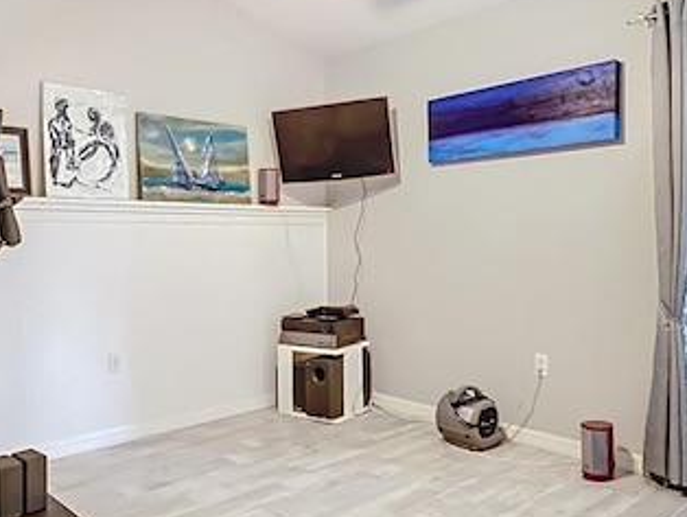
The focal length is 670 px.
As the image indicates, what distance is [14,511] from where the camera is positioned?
8.82 feet

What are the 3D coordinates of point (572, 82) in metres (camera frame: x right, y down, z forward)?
(1.16, -0.90, 3.46)

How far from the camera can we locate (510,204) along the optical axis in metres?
3.75

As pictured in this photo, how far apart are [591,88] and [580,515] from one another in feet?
6.57

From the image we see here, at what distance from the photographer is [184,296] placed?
4017 millimetres

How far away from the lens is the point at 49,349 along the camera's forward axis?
344cm

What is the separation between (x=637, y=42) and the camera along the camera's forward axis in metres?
3.26

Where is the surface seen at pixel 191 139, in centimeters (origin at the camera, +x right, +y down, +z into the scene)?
(-95, -74, 408)

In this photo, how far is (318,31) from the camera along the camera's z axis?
175 inches

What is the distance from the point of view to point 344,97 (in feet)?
15.4

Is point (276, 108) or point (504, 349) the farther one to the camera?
point (276, 108)

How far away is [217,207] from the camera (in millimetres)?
4120

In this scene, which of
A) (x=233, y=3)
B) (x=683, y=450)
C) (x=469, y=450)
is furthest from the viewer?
(x=233, y=3)

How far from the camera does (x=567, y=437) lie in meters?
3.58

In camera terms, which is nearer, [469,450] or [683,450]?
[683,450]

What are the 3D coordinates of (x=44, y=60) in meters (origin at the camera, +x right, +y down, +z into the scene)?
(-1.60, -1.06, 3.45)

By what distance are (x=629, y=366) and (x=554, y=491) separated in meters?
0.74

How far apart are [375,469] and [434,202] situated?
166 centimetres

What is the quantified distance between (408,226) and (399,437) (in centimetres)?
130

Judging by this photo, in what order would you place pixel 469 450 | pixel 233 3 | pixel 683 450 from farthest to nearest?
1. pixel 233 3
2. pixel 469 450
3. pixel 683 450

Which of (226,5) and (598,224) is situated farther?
(226,5)

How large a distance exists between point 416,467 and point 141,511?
4.37 ft

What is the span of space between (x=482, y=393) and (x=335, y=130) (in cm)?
183
